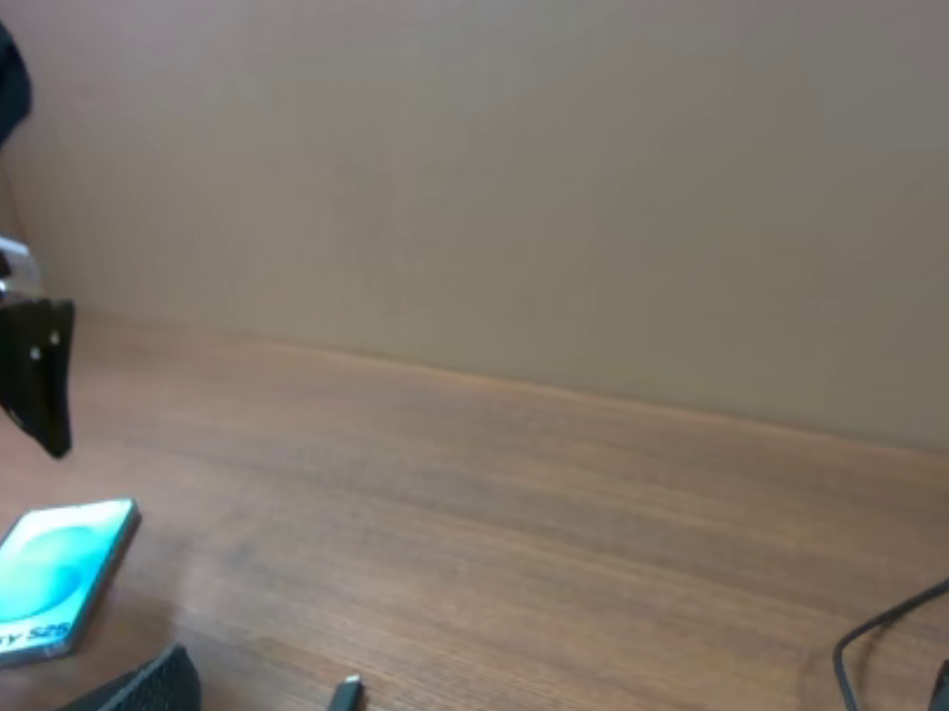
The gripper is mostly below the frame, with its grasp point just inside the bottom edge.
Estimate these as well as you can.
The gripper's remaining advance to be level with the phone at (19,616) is 0.234 metres.
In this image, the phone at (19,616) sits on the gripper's left.
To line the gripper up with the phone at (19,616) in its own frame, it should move 0.282 metres left and 0.181 metres down.
